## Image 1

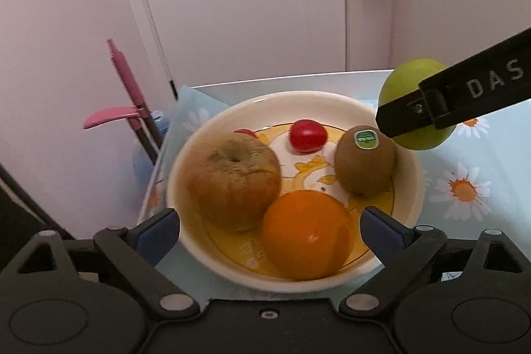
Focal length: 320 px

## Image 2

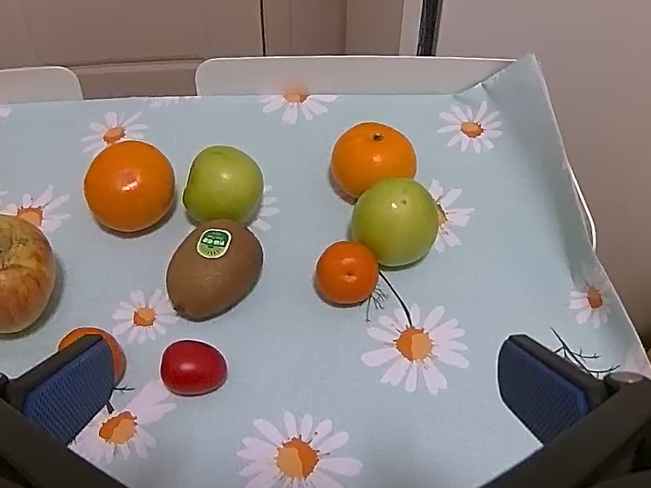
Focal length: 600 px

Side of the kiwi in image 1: right.
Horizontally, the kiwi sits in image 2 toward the left.
